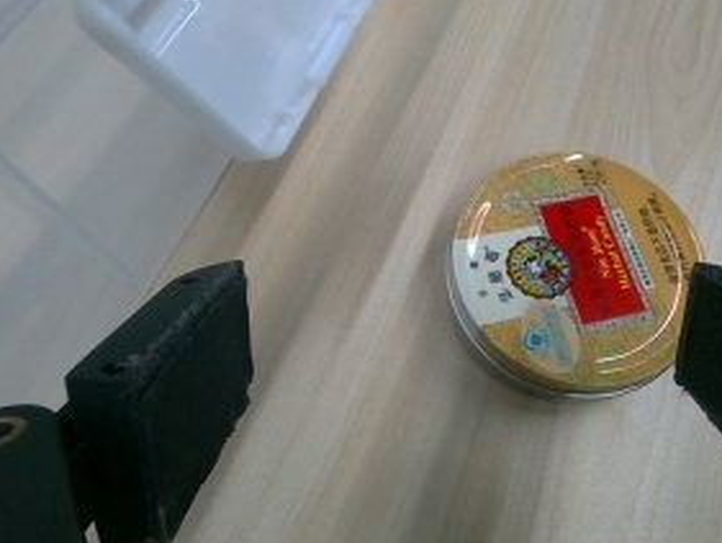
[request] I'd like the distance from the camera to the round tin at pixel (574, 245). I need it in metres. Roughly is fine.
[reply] 0.15 m
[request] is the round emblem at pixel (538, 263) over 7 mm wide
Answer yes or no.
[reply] yes
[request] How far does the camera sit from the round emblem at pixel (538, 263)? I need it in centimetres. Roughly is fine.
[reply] 15 cm
